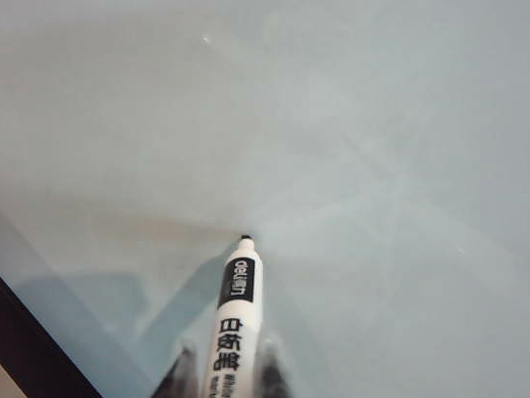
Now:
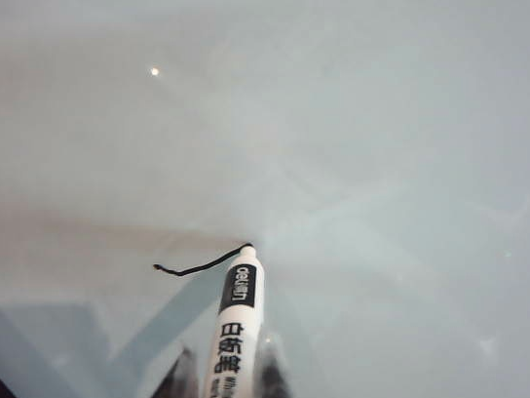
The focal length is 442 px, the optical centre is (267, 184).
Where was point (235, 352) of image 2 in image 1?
on the gripper
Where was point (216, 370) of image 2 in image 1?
on the gripper
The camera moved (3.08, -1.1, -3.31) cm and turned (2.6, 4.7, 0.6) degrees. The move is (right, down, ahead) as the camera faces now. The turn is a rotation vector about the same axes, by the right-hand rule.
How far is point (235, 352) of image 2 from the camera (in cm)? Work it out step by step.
Same point in image 1: it moves with the camera, so can't triangulate
Depth ≈ 10.1 cm
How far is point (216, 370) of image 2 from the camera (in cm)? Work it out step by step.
Same point in image 1: it moves with the camera, so can't triangulate
Depth ≈ 9.6 cm
